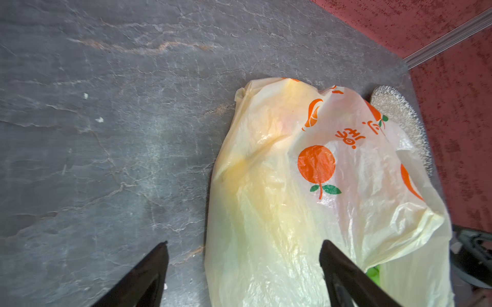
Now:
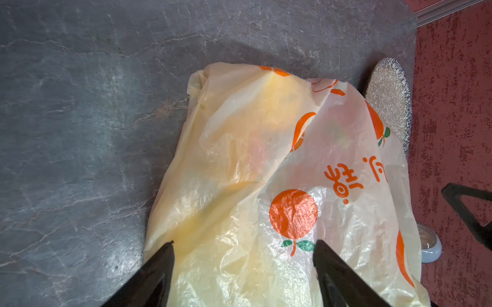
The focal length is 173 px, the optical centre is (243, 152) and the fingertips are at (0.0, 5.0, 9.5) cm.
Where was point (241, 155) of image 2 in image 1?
[275, 117]
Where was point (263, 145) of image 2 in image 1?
[288, 113]
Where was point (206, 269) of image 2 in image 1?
[257, 183]
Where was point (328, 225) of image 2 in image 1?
[345, 168]
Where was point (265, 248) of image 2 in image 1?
[297, 189]
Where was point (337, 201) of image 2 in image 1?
[347, 148]
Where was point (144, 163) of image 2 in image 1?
[209, 139]
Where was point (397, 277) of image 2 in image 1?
[407, 194]
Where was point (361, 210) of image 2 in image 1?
[367, 151]
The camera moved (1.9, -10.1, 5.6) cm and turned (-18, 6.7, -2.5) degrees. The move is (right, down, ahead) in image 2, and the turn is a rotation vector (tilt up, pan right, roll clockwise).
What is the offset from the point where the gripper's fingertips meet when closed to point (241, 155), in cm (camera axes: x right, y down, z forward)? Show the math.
Match in image 1: (275, 117)
Lens distortion: small
Without the rotation = (275, 117) rotated by (18, -6.7, 2.5) degrees = (260, 57)
Disparity in y = 57 - 155 = -98 px
Pixels from centre = 57 - 152 = -95 px
Depth = (focal length * move down - pixels from centre * move ahead) / disparity = (173 * (-10.1) - (-95) * 5.6) / (-98) = (-1747.3 - (-532)) / (-98) = -1215.3 / (-98) = 12.4 cm
Right of the camera = (x - centre x) * depth / focal length = (241 - 243) * 12.4 / 173 = -0.1 cm
Down from the camera = (y - centre y) * depth / focal length = (155 - 152) * 12.4 / 173 = 0.2 cm
Offset = (right, down, depth) - fingertips = (-0.1, 0.2, 12.4) - (0.0, 5.0, 9.5) = (-0.1, -4.8, 2.9) cm
Between the fingers? no
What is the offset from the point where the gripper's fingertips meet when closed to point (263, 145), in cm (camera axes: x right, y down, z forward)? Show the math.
Match in image 1: (288, 113)
Lens distortion: small
Without the rotation = (288, 113) rotated by (18, -6.7, 2.5) degrees = (274, 53)
Disparity in y = 53 - 145 = -92 px
Pixels from centre = 53 - 152 = -99 px
Depth = (focal length * move down - pixels from centre * move ahead) / disparity = (173 * (-10.1) - (-99) * 5.6) / (-92) = (-1747.3 - (-554.4)) / (-92) = -1192.9 / (-92) = 13.0 cm
Right of the camera = (x - centre x) * depth / focal length = (263 - 243) * 13.0 / 173 = 1.5 cm
Down from the camera = (y - centre y) * depth / focal length = (145 - 152) * 13.0 / 173 = -0.5 cm
Offset = (right, down, depth) - fingertips = (1.5, -0.5, 13.0) - (0.0, 5.0, 9.5) = (1.5, -5.5, 3.5) cm
Between the fingers? no
